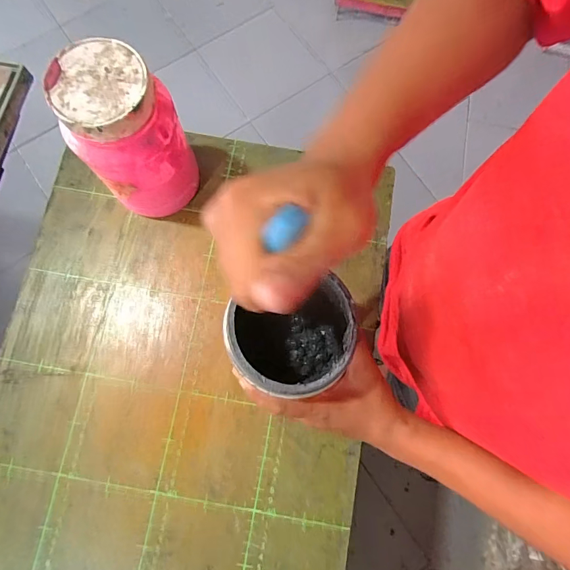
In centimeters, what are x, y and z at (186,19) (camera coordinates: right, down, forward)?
(-39.4, -106.2, 153.5)

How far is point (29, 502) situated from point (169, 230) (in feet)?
1.025

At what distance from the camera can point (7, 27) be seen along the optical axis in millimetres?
1492

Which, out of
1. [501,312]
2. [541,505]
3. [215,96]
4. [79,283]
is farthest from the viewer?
[215,96]

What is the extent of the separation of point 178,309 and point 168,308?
0.011 metres

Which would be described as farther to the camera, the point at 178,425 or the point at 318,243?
the point at 178,425

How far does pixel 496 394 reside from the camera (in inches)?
11.20

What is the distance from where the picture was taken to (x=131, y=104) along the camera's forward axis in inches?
11.68

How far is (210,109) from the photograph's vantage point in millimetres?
1738

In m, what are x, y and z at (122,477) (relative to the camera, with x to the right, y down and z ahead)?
(-0.166, 0.197, 0.392)

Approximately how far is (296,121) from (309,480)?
144.2cm

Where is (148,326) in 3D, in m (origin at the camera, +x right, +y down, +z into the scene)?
(-0.151, 0.046, 0.424)

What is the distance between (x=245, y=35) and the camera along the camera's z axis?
5.338 ft

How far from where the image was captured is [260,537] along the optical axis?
38.4 cm

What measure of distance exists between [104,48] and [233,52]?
155.9cm

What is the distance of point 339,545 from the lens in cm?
37.9

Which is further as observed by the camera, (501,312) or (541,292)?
(501,312)

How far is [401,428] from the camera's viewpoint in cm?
34.5

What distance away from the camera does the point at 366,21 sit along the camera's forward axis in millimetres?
1638

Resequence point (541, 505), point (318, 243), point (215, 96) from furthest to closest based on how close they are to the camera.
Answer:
1. point (215, 96)
2. point (541, 505)
3. point (318, 243)

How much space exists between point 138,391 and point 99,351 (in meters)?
0.062

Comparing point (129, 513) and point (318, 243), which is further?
point (129, 513)

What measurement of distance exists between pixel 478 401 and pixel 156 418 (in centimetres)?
30.9
